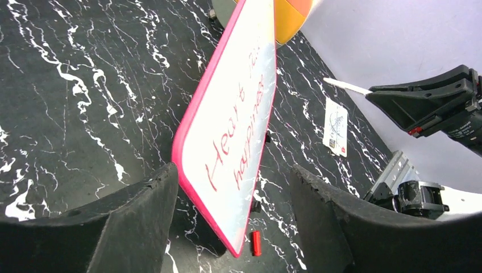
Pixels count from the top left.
1. Along the gripper's pointing direction, would the board at (250, 79) lie beyond a 14 centimeters advance? (yes/no)
Yes.
